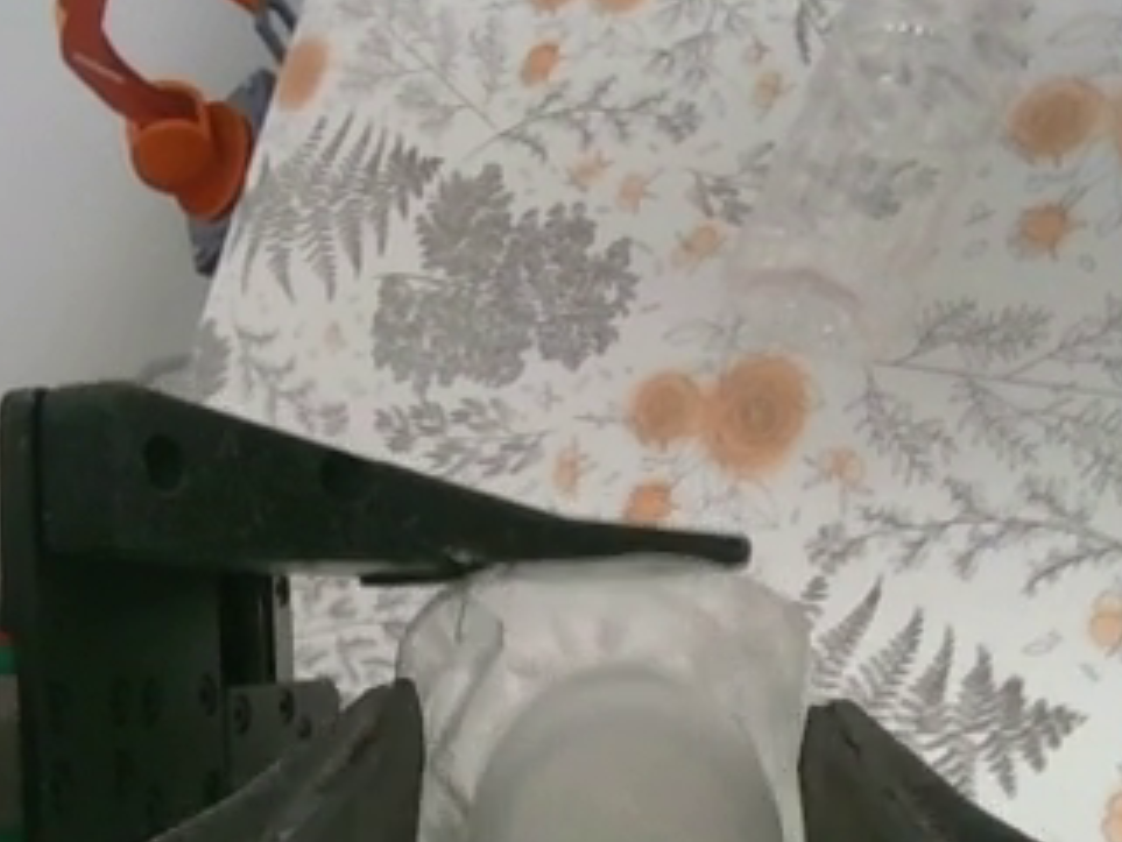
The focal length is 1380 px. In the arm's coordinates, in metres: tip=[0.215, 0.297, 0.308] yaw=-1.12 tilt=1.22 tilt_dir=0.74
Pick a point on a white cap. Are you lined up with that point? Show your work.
White cap: pixel (623, 829)
Spot straight below the gripper: (605, 719)
Error right in the image ≈ 0.006 m
Error up in the image ≈ -0.012 m
Image right, in the arm's axes = (cos(yaw), sin(yaw)) = (cos(-1.12), sin(-1.12)) = (0.436, -0.900)
Image up, in the arm's axes = (-sin(yaw), cos(yaw)) = (0.900, 0.436)
Move = error right × image right + error up × image up = 0.006 × (0.436, -0.900) + (-0.012) × (0.900, 0.436) = (-0.008, -0.011) m
Goal = tip + move = (0.215, 0.297) + (-0.008, -0.011) = (0.207, 0.286) m
Length of the move = √((-0.008)² + (-0.011)²) = 0.014 m
Lined up (within 0.02 m)? 0.014 < 0.02, so yes
